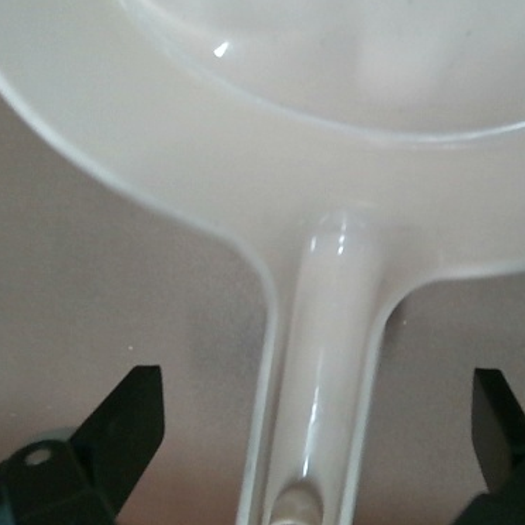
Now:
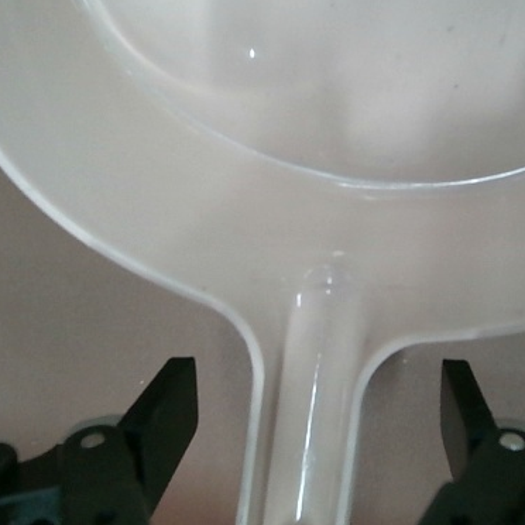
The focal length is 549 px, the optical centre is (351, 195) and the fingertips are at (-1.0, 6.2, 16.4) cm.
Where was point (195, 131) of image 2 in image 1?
[200, 75]
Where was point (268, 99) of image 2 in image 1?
[273, 43]
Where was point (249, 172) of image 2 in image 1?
[254, 121]
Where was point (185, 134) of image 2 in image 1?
[190, 77]
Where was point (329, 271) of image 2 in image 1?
[343, 217]
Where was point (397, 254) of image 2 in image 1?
[411, 198]
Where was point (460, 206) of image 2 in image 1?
[472, 155]
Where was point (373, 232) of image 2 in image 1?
[385, 178]
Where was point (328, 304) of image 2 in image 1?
[342, 249]
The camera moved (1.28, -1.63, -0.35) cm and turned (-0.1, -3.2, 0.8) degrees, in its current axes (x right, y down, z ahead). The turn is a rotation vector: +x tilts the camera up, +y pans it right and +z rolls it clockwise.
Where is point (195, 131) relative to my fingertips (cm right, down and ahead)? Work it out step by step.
Match in image 1: (200, 75)
Lens distortion: small
Corrected for the turn = (200, 75) rotated by (0.1, 3.2, -0.8) degrees = (231, 78)
Shift in y = 78 - 131 = -53 px
Pixels from centre = 78 - 195 = -117 px
Depth = (focal length * move down - pixels from centre * move ahead) / shift = (549 * (-1.63) - (-117) * (-0.35)) / (-53) = (-894.87 - 40.95) / (-53) = -935.82 / (-53) = 17.7 cm
Right of the camera = (x - centre x) * depth / focal length = (195 - 351) * 17.7 / 549 = -5.0 cm
Down from the camera = (y - centre y) * depth / focal length = (131 - 195) * 17.7 / 549 = -2.1 cm
From the fingertips = (right, down, depth) - fingertips = (-5.0, -2.1, 17.7) - (-1.0, 6.2, 16.4) = (-4.0, -8.3, 1.3) cm
Would the fingertips close on that exact spot? no
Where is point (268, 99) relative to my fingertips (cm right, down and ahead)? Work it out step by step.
Match in image 1: (273, 43)
Lens distortion: small
Corrected for the turn = (273, 43) rotated by (0.1, 3.2, -0.8) degrees = (302, 44)
Shift in y = 44 - 99 = -55 px
Pixels from centre = 44 - 195 = -151 px
Depth = (focal length * move down - pixels from centre * move ahead) / shift = (549 * (-1.63) - (-151) * (-0.35)) / (-55) = (-894.87 - 52.85) / (-55) = -947.72 / (-55) = 17.2 cm
Right of the camera = (x - centre x) * depth / focal length = (268 - 351) * 17.2 / 549 = -2.6 cm
Down from the camera = (y - centre y) * depth / focal length = (99 - 195) * 17.2 / 549 = -3.0 cm
From the fingertips = (right, down, depth) - fingertips = (-2.6, -3.0, 17.2) - (-1.0, 6.2, 16.4) = (-1.6, -9.2, 0.8) cm
Would the fingertips close on that exact spot? no
